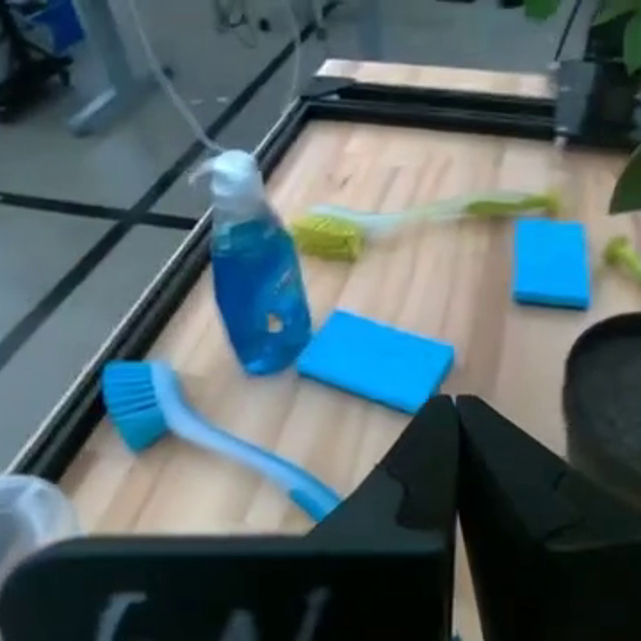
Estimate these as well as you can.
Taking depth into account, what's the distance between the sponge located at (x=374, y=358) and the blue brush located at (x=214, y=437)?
about 12.6 cm
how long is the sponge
about 10.6 cm
